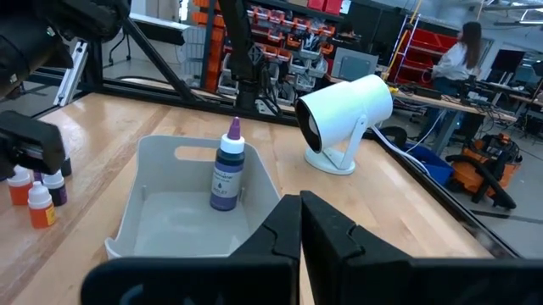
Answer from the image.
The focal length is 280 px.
In terms of distance from the viewer, the white lamp is, compared with the tray seen at (x=174, y=227), farther.
The answer for where the dark food coloring bottle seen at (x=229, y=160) is vertically in the image relative to the tray seen at (x=174, y=227) is up.
If the robot picked up the tray seen at (x=174, y=227), it would carry it to the white lamp by moving it to the right in the frame.
In image terms, the vertical direction the white lamp must move to reach the tray seen at (x=174, y=227) is down.
If the white lamp were picked up and set down at the dark food coloring bottle, it would have traveled across the image to the left.
